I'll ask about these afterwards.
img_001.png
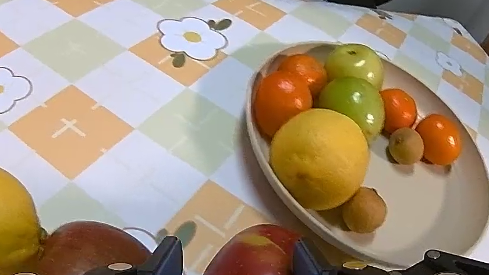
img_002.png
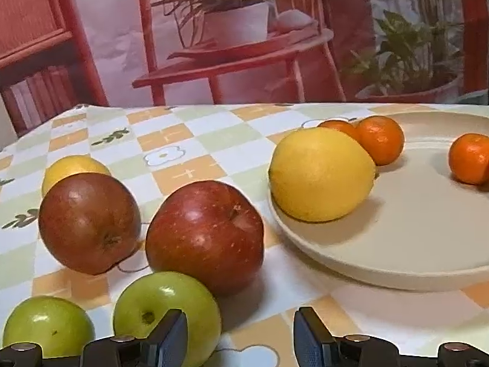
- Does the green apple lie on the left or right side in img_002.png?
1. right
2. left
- 2. left
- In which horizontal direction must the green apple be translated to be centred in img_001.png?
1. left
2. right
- 1. left
